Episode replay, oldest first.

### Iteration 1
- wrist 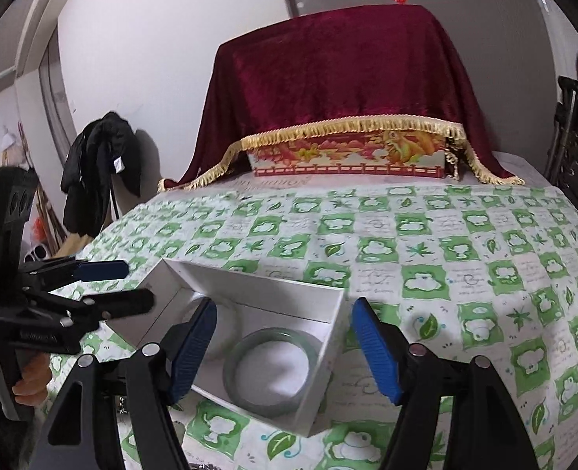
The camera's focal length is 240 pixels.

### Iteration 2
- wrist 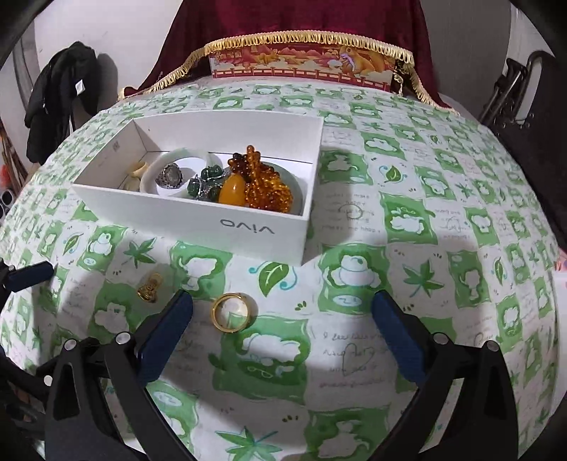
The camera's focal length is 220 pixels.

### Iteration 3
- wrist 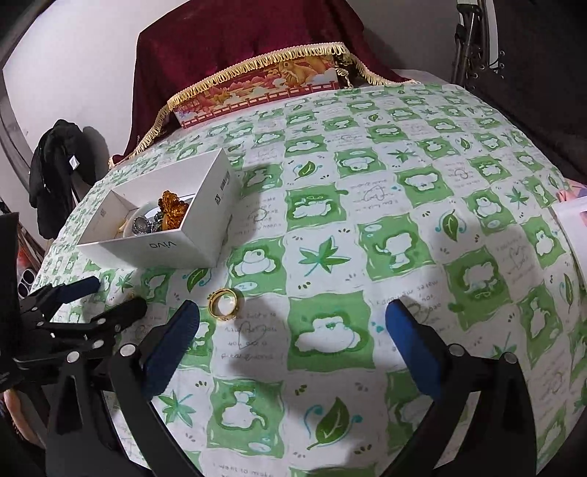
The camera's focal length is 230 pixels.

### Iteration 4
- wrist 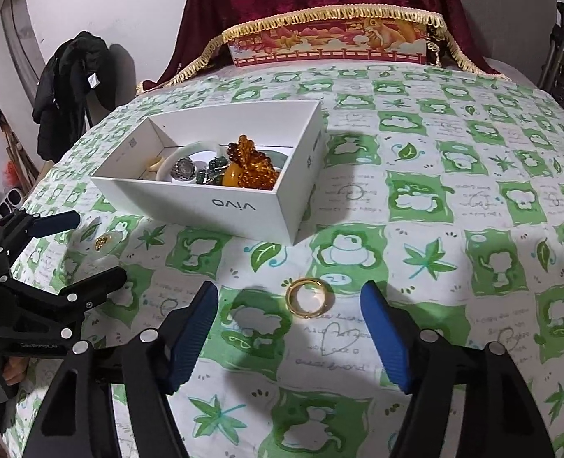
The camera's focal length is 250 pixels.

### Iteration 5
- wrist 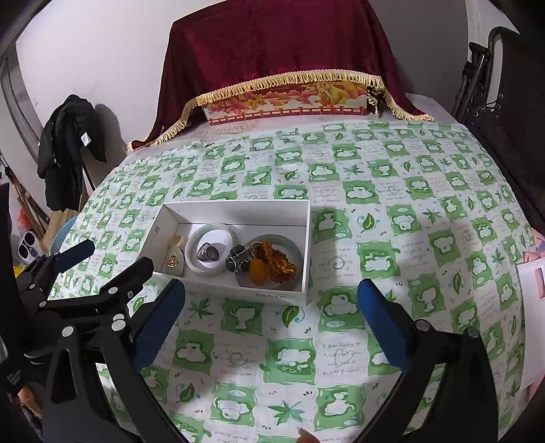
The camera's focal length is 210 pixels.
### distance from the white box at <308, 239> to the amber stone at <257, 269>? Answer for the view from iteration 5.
5.6cm.

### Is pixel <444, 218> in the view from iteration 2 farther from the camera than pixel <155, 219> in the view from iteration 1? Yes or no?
No.

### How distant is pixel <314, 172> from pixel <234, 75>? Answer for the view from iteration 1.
25.8cm.

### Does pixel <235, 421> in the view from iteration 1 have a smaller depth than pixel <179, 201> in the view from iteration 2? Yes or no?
No.

